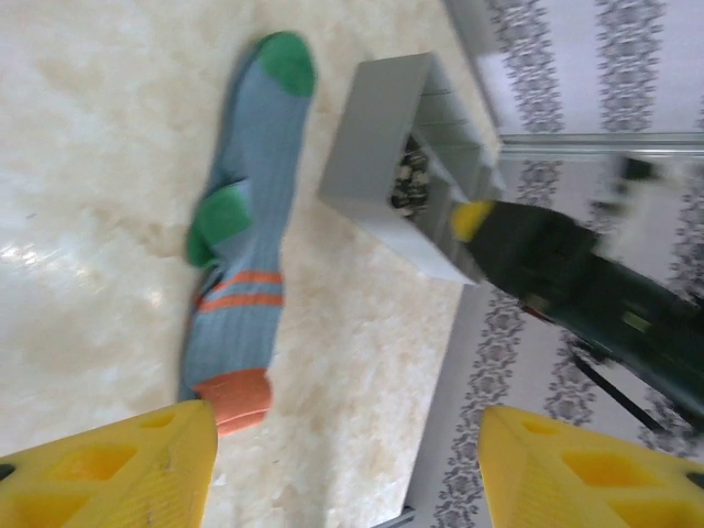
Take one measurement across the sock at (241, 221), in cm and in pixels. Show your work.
Real size ≈ 25.9 cm
Opposite edges: (220, 375), (268, 37)
Apparent size = √((268 − 220)² + (375 − 37)²) = 341 px
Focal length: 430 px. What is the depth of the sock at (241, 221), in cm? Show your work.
Depth = focal length × real size ÷ apparent size = 430 × 25.9 ÷ 341 = 32.7 cm
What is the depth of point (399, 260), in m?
0.579
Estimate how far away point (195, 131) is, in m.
0.301
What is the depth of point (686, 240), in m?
0.696
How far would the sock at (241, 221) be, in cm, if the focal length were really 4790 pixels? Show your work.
Depth = focal length × real size ÷ apparent size = 4790 × 25.9 ÷ 341 = 363.8 cm
